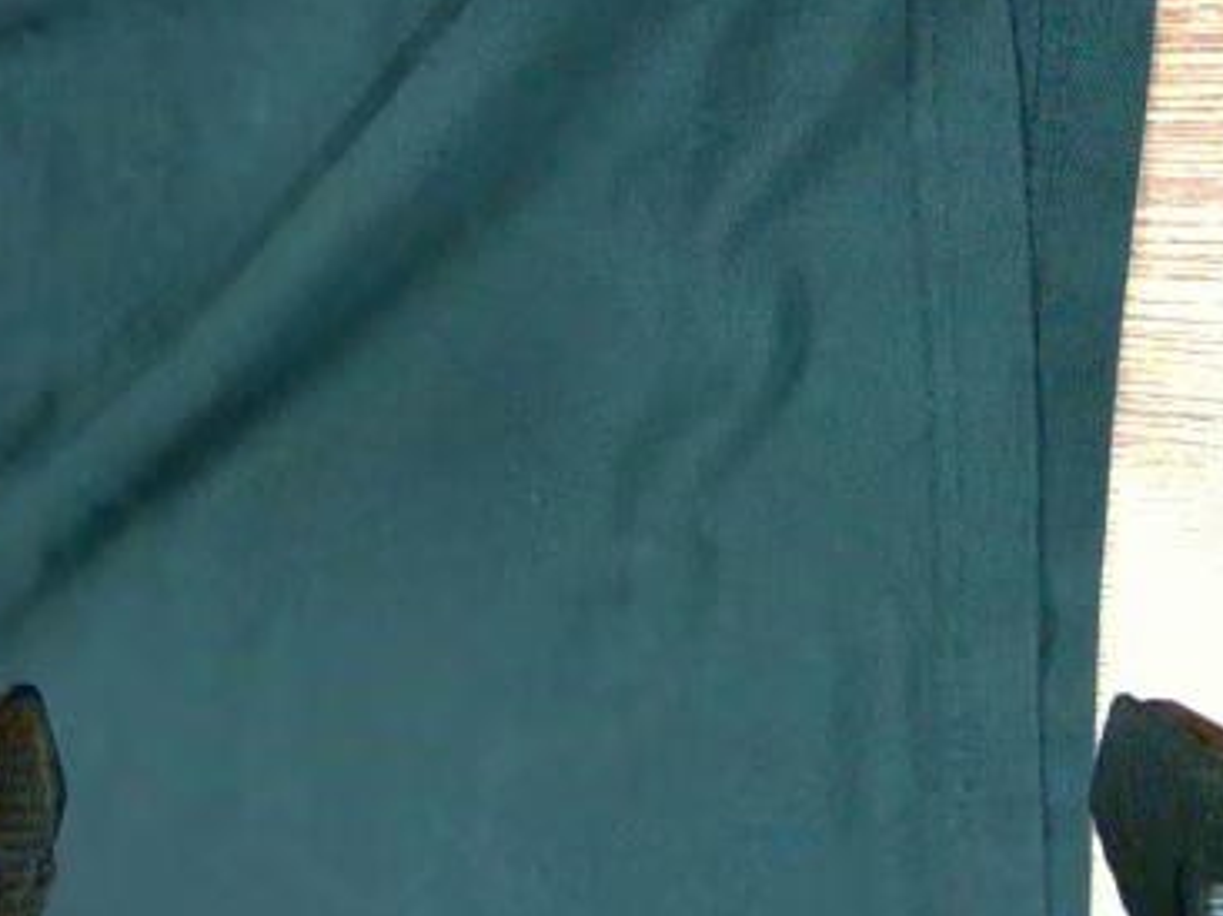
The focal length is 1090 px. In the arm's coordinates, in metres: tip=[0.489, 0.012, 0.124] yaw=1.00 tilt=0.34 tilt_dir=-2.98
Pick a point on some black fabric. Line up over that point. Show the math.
Black fabric: pixel (332, 269)
Where the gripper would land: (753, 407)
Offset right in the picture ≈ -0.094 m
Offset up in the picture ≈ 0.025 m
Picture right, in the arm's axes = (cos(yaw), sin(yaw)) = (cos(1.00), sin(1.00)) = (0.540, 0.841)
Picture up, in the arm's axes = (-sin(yaw), cos(yaw)) = (-0.841, 0.540)
Move = offset right × picture right + offset up × picture up = -0.094 × (0.540, 0.841) + 0.025 × (-0.841, 0.540) = (-0.072, -0.066) m
New position = tip + move = (0.489, 0.012) + (-0.072, -0.066) = (0.417, -0.054) m
Length of the move = √((-0.072)² + (-0.066)²) = 0.098 m
Lined up already (within 0.02 m)? 0.098 ≥ 0.02, so no
